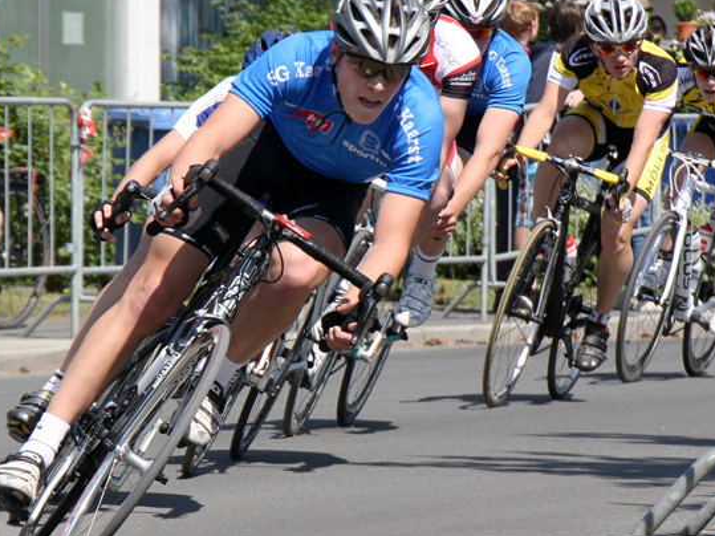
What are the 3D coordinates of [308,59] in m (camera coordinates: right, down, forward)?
(-0.16, -0.69, 9.91)

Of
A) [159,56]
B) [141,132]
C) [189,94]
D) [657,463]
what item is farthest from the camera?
[159,56]

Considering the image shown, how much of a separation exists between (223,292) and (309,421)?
6.36m

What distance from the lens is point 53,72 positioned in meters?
31.4

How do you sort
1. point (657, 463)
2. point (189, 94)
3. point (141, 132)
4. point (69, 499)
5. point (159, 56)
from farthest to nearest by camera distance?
point (159, 56), point (189, 94), point (141, 132), point (657, 463), point (69, 499)

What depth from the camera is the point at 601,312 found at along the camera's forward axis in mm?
17494

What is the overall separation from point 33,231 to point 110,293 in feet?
31.3

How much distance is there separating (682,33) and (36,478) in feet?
115

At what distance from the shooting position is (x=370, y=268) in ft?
30.8

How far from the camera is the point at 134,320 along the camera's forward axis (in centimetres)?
955

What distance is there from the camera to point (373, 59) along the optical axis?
943 cm

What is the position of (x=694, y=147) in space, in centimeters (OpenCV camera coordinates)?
(215, -77, 1928)

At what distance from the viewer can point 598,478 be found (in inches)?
512

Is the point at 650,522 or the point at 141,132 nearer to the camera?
the point at 650,522

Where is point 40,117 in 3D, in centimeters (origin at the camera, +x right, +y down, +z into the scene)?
(-208, -99, 1980)

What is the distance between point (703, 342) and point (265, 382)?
275 inches

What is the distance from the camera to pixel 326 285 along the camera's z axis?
14.3m

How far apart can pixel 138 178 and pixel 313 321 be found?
339 cm

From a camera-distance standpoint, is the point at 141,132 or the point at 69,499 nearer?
the point at 69,499

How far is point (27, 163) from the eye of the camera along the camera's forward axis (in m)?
19.9

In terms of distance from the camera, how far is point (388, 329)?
15.3 m

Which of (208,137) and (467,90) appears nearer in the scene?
(208,137)

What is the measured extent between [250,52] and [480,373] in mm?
5540
